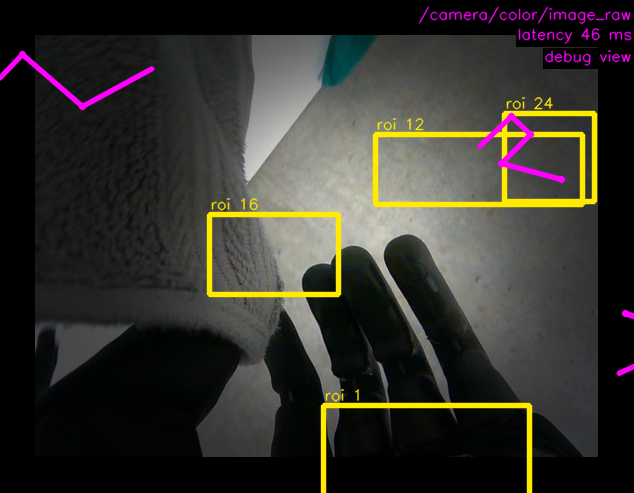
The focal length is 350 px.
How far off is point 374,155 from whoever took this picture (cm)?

69.9 cm

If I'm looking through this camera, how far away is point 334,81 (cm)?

63.9 cm

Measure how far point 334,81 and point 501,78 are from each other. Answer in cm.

30.8 cm

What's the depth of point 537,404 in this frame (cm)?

65.5 cm

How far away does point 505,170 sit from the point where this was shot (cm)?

64.2 cm

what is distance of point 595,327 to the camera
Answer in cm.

62.2 cm

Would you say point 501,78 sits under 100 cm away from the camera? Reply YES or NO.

YES

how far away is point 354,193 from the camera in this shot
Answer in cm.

71.4 cm

